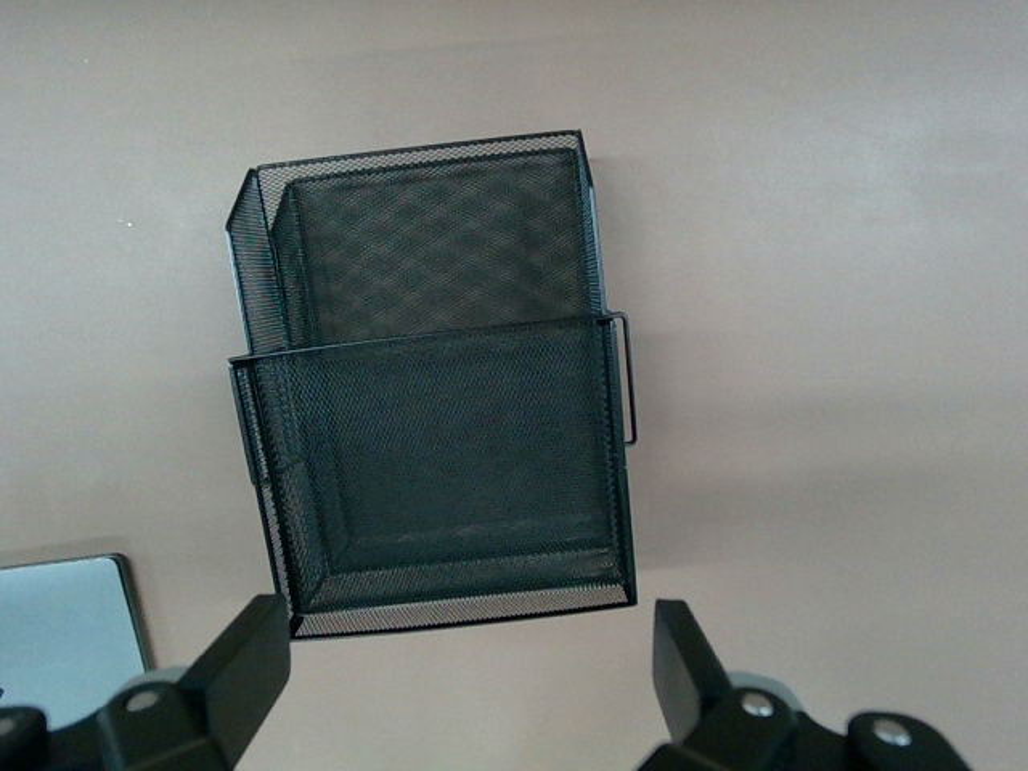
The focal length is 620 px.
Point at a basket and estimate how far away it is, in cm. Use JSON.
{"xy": [426, 384], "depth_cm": 54.8}
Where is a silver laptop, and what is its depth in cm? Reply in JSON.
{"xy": [69, 630], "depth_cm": 58.6}
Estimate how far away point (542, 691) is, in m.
0.602
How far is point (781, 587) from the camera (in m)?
0.582
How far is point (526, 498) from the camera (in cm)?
56.4
